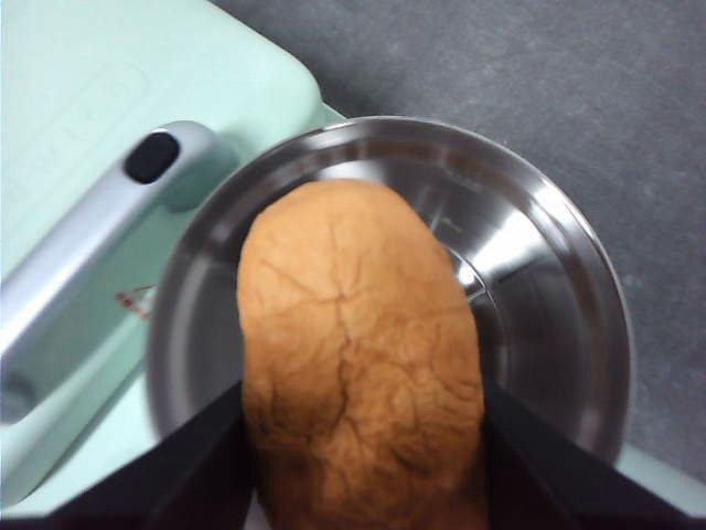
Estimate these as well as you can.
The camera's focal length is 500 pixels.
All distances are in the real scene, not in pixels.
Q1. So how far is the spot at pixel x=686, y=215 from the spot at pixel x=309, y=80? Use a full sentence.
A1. The actual distance between the spot at pixel x=686, y=215 and the spot at pixel x=309, y=80 is close to 251 millimeters.

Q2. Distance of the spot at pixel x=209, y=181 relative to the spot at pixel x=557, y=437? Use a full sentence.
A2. The distance separating the spot at pixel x=557, y=437 and the spot at pixel x=209, y=181 is roughly 174 millimeters.

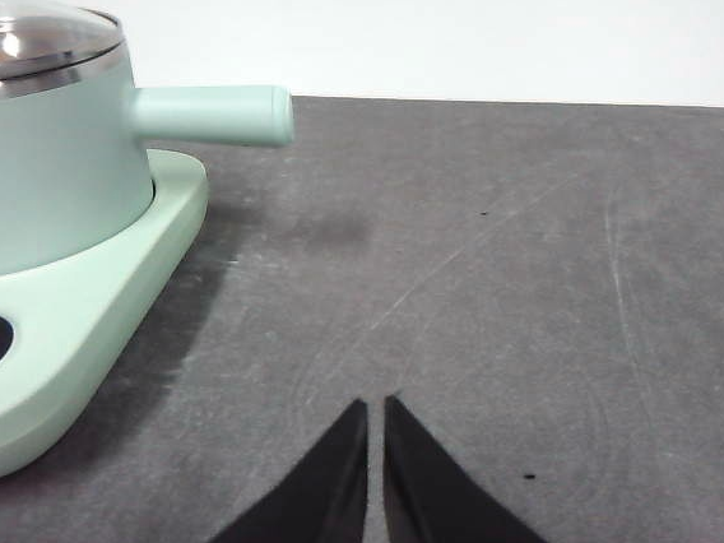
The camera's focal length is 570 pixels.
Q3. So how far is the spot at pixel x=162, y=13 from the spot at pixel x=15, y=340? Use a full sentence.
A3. The actual distance between the spot at pixel x=162, y=13 and the spot at pixel x=15, y=340 is close to 549 millimeters.

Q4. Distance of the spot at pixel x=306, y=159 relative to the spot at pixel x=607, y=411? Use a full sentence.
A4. The distance separating the spot at pixel x=607, y=411 and the spot at pixel x=306, y=159 is roughly 351 millimeters.

